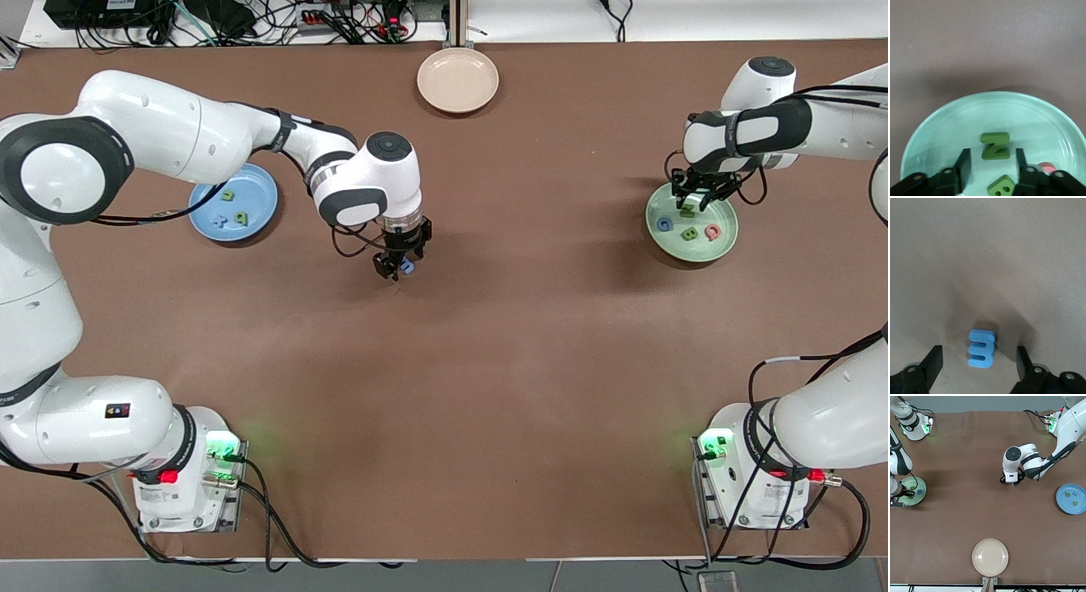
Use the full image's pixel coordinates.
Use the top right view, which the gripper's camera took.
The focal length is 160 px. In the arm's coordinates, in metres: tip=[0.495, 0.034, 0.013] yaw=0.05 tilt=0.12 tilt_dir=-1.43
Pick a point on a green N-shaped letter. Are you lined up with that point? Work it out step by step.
Green N-shaped letter: at (995, 145)
Spot straight below the gripper: (993, 151)
Error right in the image ≈ 0.002 m
Error up in the image ≈ 0.006 m
Image right, in the arm's axes = (cos(yaw), sin(yaw)) = (cos(0.05), sin(0.05)) = (0.999, 0.050)
Image up, in the arm's axes = (-sin(yaw), cos(yaw)) = (-0.050, 0.999)
Move = error right × image right + error up × image up = 0.002 × (0.999, 0.050) + 0.006 × (-0.050, 0.999) = (0.002, 0.006) m
Target = tip + move = (0.495, 0.034) + (0.002, 0.006) = (0.497, 0.040) m
Distance to move = √(0.002² + 0.006²) = 0.006 m
Lined up (within 0.02 m)? 0.006 < 0.02, so yes
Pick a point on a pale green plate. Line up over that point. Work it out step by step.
Pale green plate: at (944, 126)
Spot straight below the gripper: (993, 151)
Error right in the image ≈ -0.051 m
Error up in the image ≈ 0.029 m
Image right, in the arm's axes = (cos(yaw), sin(yaw)) = (cos(0.05), sin(0.05)) = (0.999, 0.050)
Image up, in the arm's axes = (-sin(yaw), cos(yaw)) = (-0.050, 0.999)
Move = error right × image right + error up × image up = -0.051 × (0.999, 0.050) + 0.029 × (-0.050, 0.999) = (-0.052, 0.026) m
Target = tip + move = (0.495, 0.034) + (-0.052, 0.026) = (0.443, 0.060) m
Distance to move = √((-0.052)² + 0.026²) = 0.058 m
Already lined up (within 0.02 m)? 0.058 ≥ 0.02, so no
